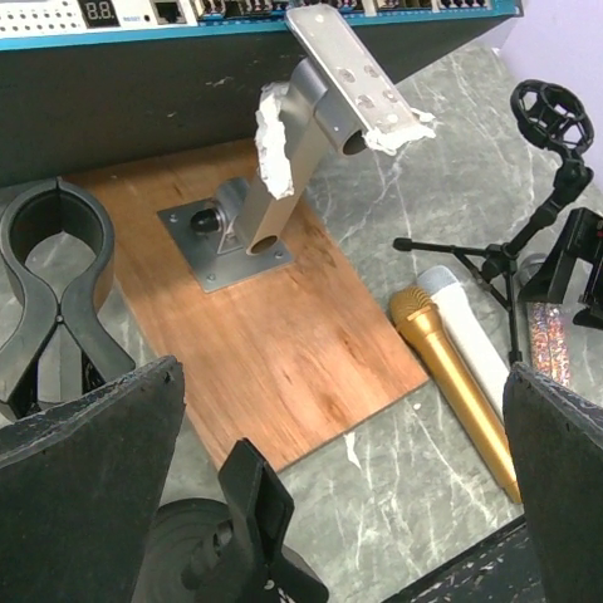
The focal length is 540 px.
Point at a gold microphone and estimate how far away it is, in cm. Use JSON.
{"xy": [412, 308], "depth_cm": 54.4}
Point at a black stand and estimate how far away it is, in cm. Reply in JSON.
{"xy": [545, 106], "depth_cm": 53.3}
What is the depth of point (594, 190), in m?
0.876
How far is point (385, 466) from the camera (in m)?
0.490
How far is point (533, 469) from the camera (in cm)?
12.2
